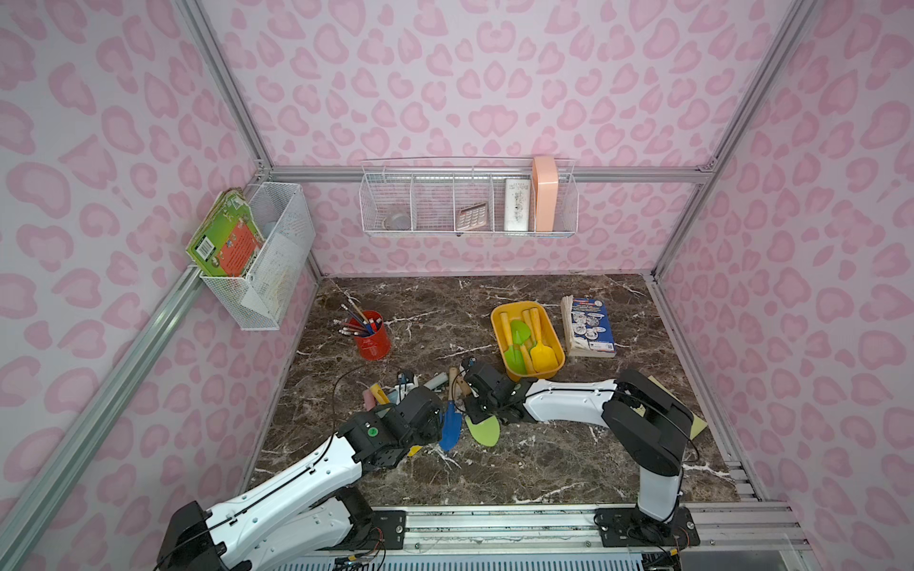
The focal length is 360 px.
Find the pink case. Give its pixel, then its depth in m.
(544, 169), 0.833 m
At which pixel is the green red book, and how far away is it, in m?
(229, 239), 0.736 m
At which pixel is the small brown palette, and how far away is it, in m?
(468, 217), 0.968 m
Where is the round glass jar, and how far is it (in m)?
(398, 218), 0.945 m
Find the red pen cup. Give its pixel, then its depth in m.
(374, 345), 0.964 m
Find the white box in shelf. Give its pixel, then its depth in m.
(518, 192), 0.935 m
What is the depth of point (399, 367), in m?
1.011
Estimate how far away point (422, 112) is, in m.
0.877
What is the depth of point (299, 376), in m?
0.994
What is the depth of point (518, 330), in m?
1.051
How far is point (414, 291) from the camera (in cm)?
119.1
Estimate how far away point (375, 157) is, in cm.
95.7
